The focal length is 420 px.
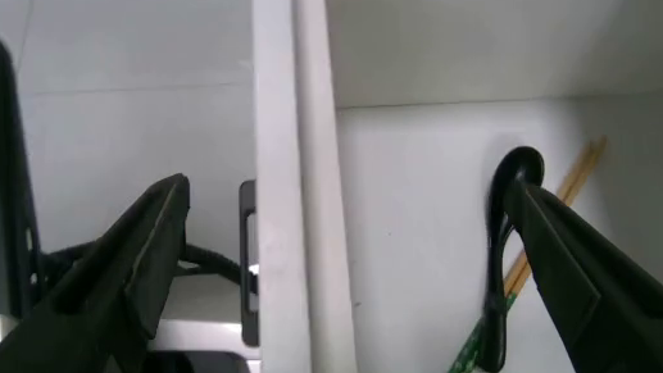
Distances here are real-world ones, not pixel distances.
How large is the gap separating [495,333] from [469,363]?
0.029m

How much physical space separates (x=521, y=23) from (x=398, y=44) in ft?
0.269

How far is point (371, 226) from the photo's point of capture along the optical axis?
338 millimetres

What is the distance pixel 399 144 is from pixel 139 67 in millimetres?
582

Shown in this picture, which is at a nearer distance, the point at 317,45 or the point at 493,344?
the point at 317,45

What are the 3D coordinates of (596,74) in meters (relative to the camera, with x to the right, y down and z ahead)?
(0.217, -0.091, 0.349)

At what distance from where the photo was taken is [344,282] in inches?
6.88

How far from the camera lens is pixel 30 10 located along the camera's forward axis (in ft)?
2.694

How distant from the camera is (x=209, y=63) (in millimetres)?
761

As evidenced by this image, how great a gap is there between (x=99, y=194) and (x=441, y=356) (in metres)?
0.599

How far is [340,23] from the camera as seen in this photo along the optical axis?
0.880 ft

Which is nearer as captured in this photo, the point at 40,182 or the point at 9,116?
the point at 9,116

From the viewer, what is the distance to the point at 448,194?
34.8 cm

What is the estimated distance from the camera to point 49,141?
0.703m

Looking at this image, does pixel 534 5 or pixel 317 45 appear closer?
pixel 317 45

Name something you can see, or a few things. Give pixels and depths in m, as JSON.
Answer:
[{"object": "black spoon", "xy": [495, 303], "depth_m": 0.310}]

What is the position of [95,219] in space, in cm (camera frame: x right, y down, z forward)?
(-38.7, 5.5, 66.8)

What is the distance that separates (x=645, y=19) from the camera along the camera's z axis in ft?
0.951
